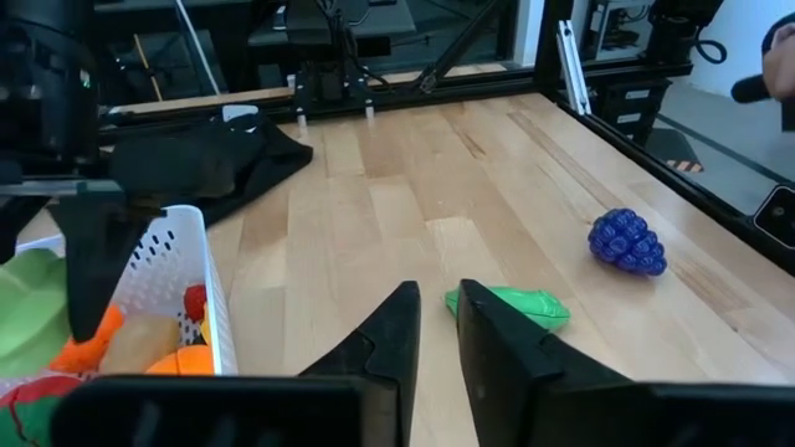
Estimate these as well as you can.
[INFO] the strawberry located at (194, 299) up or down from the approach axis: down
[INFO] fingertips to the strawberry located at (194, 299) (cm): 27.4
